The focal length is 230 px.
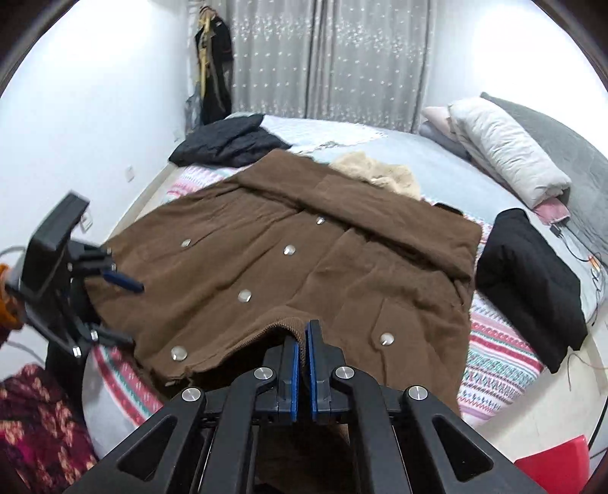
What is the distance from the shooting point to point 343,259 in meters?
0.353

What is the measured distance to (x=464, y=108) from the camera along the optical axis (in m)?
1.006

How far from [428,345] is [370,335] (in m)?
0.082

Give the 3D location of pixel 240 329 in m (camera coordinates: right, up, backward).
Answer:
(-0.072, -0.070, -0.252)

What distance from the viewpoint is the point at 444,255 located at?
0.359 m

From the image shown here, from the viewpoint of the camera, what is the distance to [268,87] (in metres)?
1.818

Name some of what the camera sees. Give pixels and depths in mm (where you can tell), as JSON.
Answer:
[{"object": "black garment", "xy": [528, 281]}, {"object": "coat", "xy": [289, 273], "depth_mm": 327}, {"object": "bed", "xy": [418, 160], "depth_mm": 901}, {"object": "cream garment", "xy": [376, 170], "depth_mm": 627}, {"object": "striped blanket", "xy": [498, 342], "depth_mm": 285}]

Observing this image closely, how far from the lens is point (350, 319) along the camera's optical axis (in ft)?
0.909

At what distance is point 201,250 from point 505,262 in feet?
1.723

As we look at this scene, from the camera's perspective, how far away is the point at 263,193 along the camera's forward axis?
491 millimetres

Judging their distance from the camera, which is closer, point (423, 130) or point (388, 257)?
point (388, 257)

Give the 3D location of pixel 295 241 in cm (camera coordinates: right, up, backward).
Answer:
(-1.4, 4.2, -38.2)

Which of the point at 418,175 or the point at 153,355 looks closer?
the point at 153,355

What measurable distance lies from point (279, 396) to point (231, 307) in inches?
8.67

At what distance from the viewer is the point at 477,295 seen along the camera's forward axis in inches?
13.94

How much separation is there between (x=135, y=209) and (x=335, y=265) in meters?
1.411

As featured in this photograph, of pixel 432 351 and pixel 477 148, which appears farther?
pixel 477 148

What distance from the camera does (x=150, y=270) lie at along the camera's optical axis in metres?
0.300
